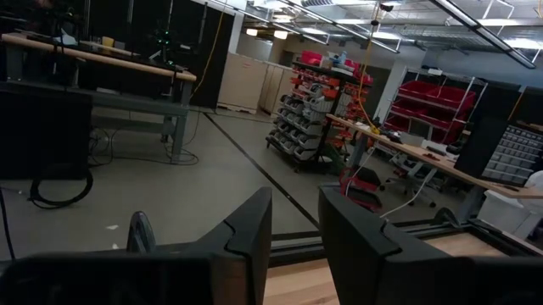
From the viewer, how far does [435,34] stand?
4.346 meters

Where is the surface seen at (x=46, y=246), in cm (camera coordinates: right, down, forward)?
(-109.4, 43.9, 130.9)

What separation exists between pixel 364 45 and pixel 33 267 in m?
5.554

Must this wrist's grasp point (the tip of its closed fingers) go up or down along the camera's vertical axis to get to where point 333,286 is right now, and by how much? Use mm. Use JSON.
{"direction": "down", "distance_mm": 151}

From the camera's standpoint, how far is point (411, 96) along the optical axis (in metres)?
4.058

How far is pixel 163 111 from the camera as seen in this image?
7.552ft

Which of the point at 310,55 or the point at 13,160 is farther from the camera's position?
the point at 310,55

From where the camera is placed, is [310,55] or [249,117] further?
[249,117]

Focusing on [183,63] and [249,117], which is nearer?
[183,63]

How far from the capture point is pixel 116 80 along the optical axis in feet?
6.973

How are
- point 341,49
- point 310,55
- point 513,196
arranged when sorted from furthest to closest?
1. point 341,49
2. point 310,55
3. point 513,196

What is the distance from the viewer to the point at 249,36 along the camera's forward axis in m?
4.919

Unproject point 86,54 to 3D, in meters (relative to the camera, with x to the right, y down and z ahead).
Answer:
(-1.286, -0.691, 1.866)

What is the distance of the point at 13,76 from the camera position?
5.935 feet

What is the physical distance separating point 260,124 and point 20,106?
3.484 meters

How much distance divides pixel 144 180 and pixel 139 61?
0.956 meters

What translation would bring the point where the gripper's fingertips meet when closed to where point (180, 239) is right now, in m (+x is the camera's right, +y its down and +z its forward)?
(-0.557, 0.477, 1.500)

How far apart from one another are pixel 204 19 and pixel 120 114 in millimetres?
1844

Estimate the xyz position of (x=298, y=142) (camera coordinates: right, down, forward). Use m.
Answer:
(0.282, -0.141, 3.132)

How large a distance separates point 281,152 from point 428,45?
331.2cm

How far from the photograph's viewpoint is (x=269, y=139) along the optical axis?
3569 mm

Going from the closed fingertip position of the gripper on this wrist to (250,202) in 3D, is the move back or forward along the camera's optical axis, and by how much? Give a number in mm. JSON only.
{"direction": "back", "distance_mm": 20}

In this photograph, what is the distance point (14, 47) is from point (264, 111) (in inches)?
153.54

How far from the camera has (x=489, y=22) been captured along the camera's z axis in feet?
11.455

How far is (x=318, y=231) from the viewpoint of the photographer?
2.070 m

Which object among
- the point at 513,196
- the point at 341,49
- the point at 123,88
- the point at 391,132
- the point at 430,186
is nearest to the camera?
the point at 513,196

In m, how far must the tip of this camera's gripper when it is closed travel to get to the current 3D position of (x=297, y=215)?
2.164
